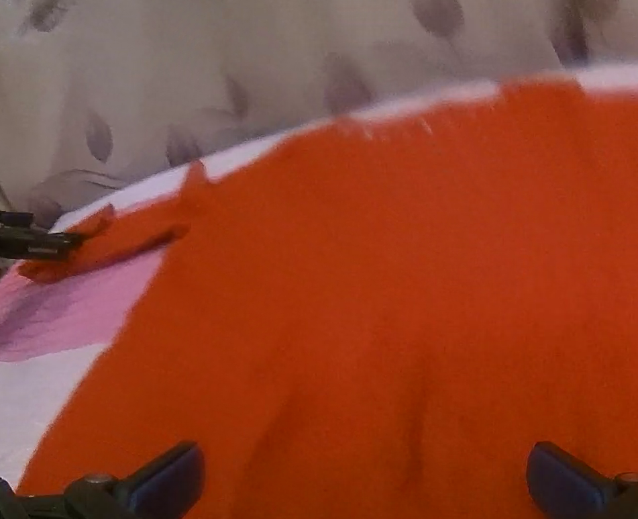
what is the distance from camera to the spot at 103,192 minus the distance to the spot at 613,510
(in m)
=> 0.650 metres
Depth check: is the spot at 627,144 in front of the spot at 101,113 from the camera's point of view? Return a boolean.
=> true
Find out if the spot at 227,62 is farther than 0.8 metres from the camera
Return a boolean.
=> false
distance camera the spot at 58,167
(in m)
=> 0.707 metres
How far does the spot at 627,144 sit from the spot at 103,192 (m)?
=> 0.689 metres
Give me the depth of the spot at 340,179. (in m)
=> 0.368 metres
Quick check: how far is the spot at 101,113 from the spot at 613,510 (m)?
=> 0.735 metres
